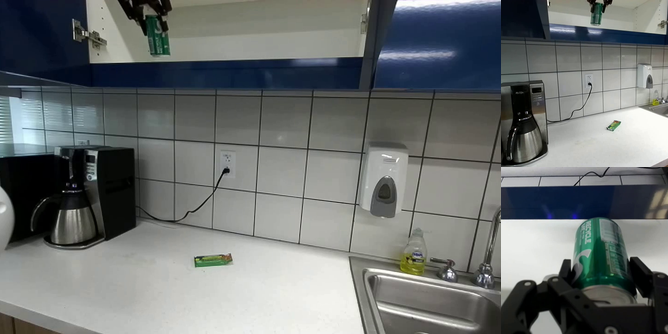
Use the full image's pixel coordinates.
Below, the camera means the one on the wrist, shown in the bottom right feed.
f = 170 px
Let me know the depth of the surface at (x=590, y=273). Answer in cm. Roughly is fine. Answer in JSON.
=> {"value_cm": 14}
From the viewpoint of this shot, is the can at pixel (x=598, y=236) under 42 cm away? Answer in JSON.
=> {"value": true}
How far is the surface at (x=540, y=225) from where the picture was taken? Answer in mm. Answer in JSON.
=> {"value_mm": 227}
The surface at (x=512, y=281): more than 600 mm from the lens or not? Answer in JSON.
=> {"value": false}
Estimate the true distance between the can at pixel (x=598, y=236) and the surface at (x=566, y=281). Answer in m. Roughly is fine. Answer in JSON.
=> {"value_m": 0.06}
